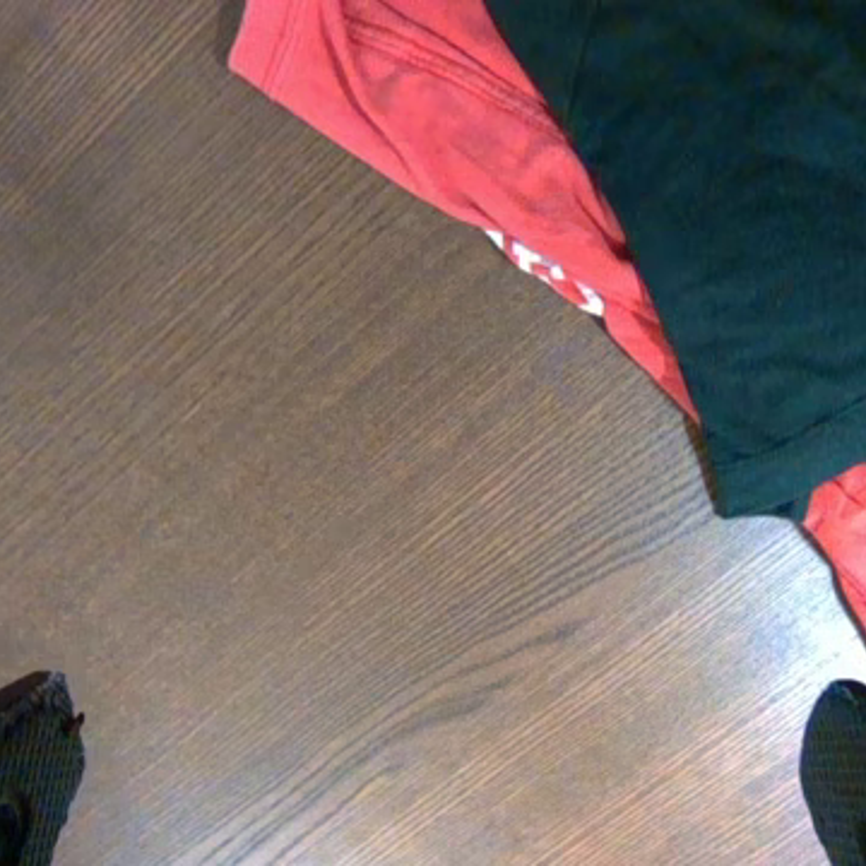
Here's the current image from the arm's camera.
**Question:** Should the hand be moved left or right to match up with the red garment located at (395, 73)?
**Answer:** Hmm, left.

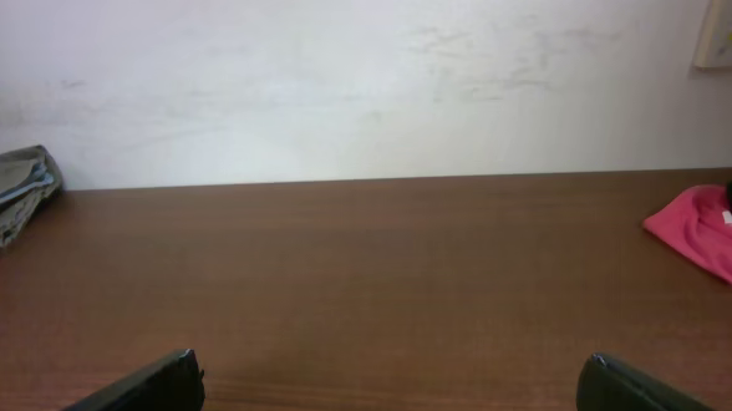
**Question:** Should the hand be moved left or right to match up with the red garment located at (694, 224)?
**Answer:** Hmm, right.

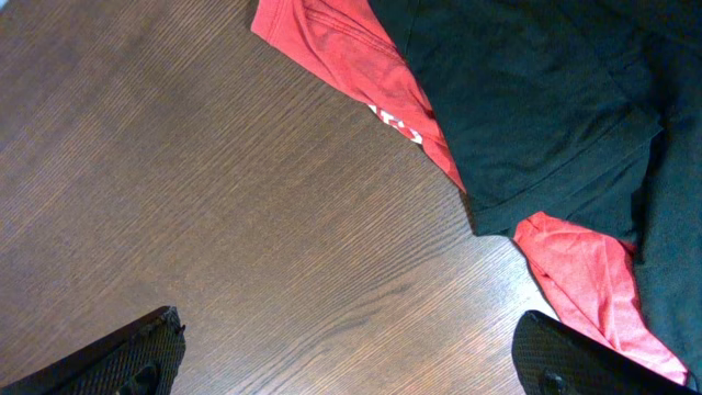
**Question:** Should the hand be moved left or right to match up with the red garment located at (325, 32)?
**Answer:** Hmm, left.

